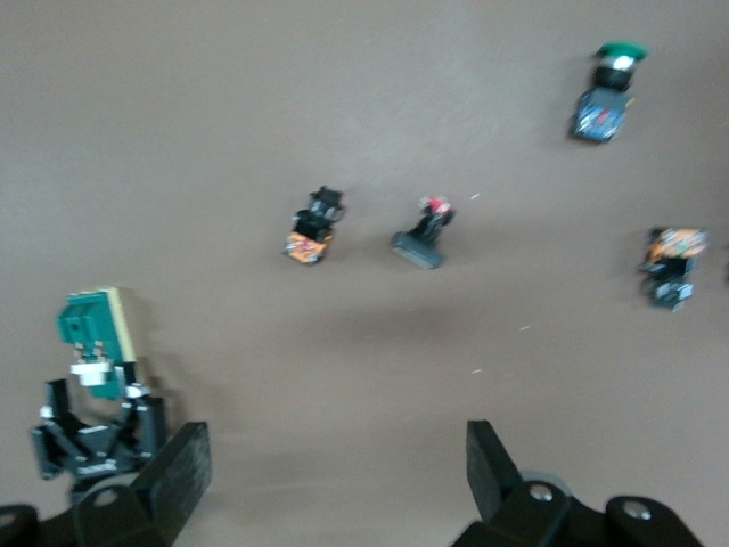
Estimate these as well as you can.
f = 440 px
Comparing how far point column 510, row 470 and the load switch at pixel column 93, row 331 are from the camera, the farther is the load switch at pixel column 93, row 331.
Between point column 698, row 125 and point column 147, row 228, the one lying at greater depth is point column 147, row 228.
Along the camera's viewing axis, point column 533, row 396 is 18.5 in out.
